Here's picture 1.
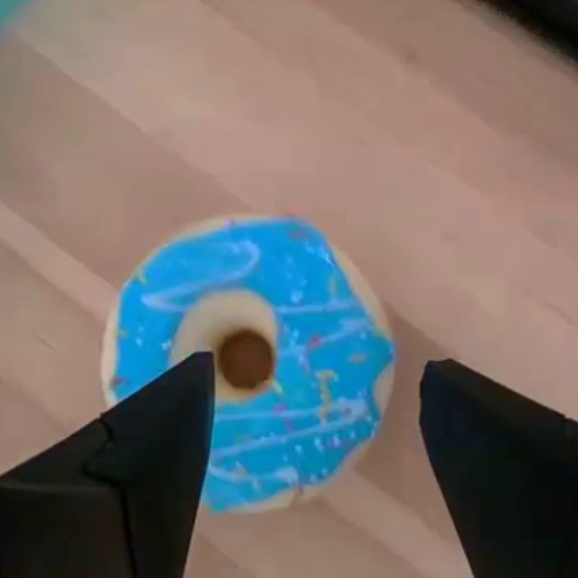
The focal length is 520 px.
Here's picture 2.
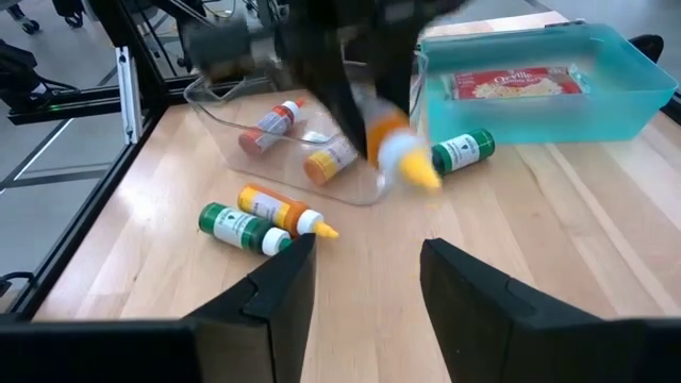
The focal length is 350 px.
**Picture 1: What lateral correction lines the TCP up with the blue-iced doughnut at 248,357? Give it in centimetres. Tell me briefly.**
I'd say 1.8 cm left.

